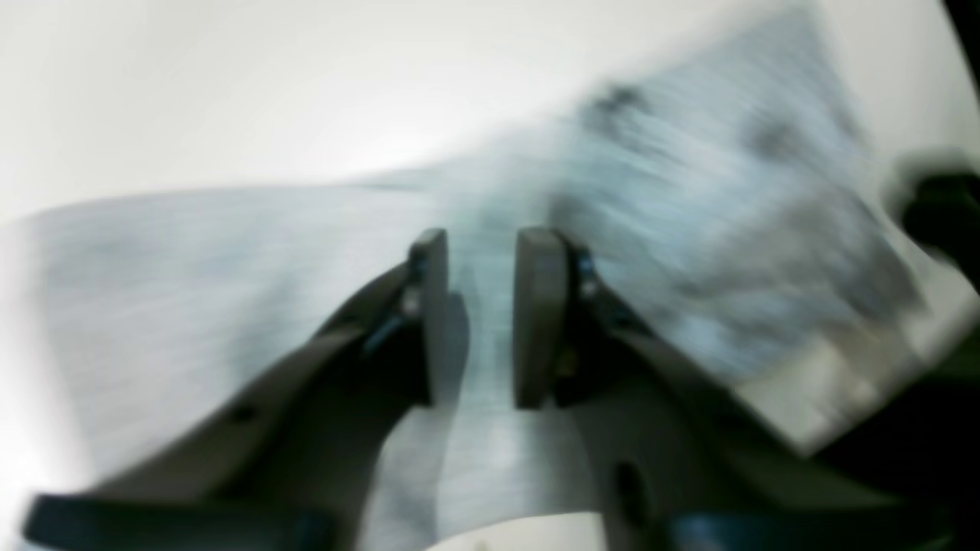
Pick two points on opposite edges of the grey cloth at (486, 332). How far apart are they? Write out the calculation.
Physical size ≈ 18.7 cm
Edges: (440, 164), (536, 514)
Apparent size = sqrt((536 - 440)^2 + (514 - 164)^2) = 363 px
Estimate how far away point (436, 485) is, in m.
0.200
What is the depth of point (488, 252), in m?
0.216
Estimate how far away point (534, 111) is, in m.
0.234
